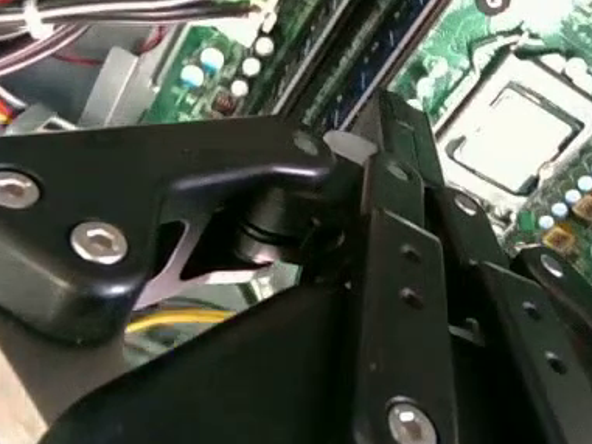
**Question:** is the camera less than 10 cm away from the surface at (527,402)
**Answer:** Yes

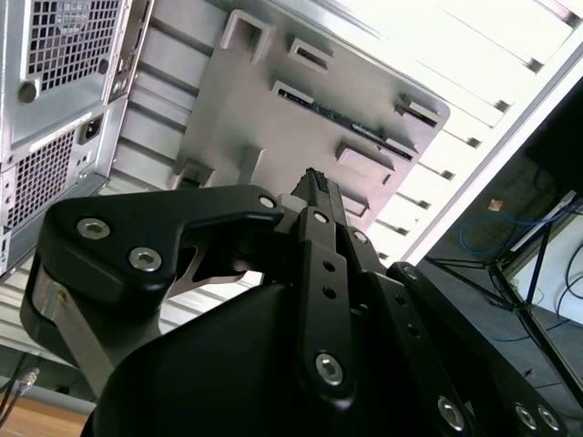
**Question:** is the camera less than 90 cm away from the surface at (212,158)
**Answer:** Yes

